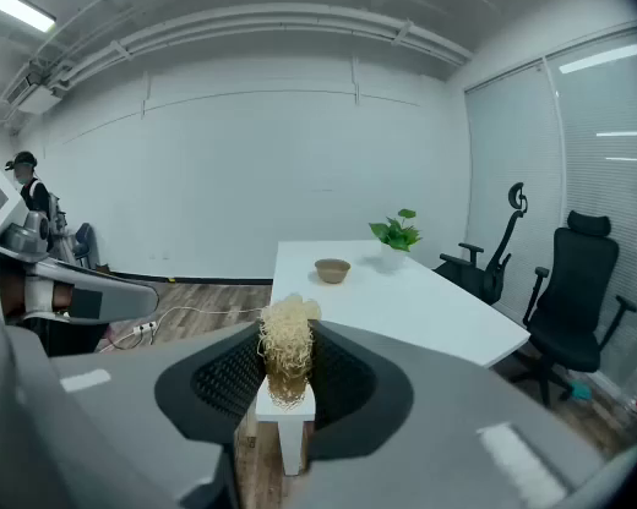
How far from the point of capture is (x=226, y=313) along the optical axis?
1.509 meters

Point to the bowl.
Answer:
[332,271]

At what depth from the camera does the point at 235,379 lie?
0.239 feet

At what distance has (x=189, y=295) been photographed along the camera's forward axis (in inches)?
66.06

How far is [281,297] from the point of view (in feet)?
1.577

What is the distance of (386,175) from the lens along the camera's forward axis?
5.818 ft

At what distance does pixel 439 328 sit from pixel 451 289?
0.735 feet

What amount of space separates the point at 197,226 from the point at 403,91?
269.9cm

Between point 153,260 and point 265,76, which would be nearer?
point 265,76

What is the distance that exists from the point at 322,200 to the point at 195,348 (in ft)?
5.942

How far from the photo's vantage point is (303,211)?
1786 millimetres

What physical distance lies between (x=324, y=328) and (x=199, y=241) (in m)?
2.055

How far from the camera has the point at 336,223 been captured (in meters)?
1.872

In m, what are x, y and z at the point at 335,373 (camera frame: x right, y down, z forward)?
(0.009, 0.056, 0.081)

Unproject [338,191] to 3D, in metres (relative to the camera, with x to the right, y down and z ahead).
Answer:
(0.210, -0.620, 1.770)

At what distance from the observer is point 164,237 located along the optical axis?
1629 millimetres

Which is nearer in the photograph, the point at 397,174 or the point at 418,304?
the point at 418,304
